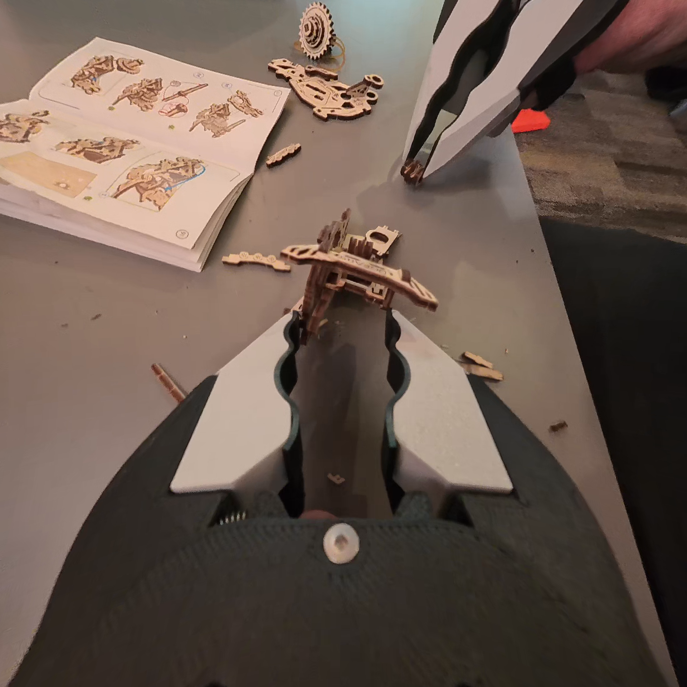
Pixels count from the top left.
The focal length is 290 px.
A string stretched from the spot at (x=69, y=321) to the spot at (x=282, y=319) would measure 12.7 cm.
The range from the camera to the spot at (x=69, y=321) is 15.7 cm.
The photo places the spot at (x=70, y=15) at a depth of 24.2 cm.
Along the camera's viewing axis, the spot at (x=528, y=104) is 18.7 cm out.
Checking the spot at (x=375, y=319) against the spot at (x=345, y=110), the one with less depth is the spot at (x=375, y=319).
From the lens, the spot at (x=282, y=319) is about 12.3 cm away.
